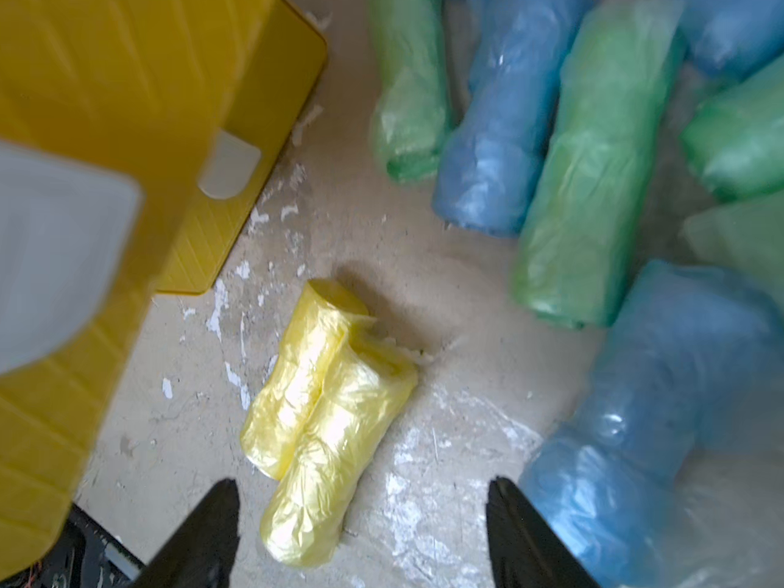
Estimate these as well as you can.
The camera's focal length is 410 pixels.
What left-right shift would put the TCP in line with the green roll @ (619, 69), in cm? 8.9 cm to the right
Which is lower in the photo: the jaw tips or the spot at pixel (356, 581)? The spot at pixel (356, 581)
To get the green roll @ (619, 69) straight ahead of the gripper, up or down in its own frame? Up
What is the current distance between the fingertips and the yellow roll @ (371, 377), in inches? Roughly 3.4 in
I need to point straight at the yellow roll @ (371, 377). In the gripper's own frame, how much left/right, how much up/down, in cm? 0.4 cm to the right / 3.3 cm down
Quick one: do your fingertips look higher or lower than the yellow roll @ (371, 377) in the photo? Lower
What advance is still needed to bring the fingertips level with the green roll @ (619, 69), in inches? Roughly 3.7 in
